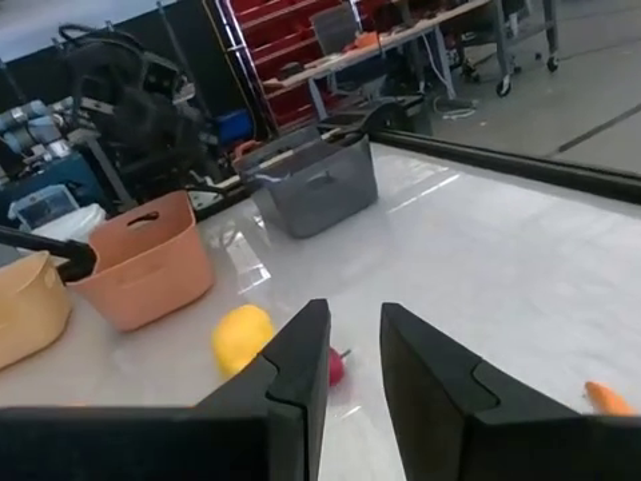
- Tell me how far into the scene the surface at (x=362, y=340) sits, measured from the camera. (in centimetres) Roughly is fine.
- Roughly 33 cm.
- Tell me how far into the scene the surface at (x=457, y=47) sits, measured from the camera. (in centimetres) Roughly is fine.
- Roughly 434 cm.
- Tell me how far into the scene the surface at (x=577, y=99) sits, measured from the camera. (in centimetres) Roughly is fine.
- Roughly 302 cm.
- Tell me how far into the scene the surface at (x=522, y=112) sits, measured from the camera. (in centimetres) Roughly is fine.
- Roughly 316 cm.
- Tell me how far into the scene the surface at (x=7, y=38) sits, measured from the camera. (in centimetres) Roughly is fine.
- Roughly 305 cm.
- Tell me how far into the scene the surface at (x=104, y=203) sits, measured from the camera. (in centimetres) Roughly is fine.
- Roughly 259 cm.
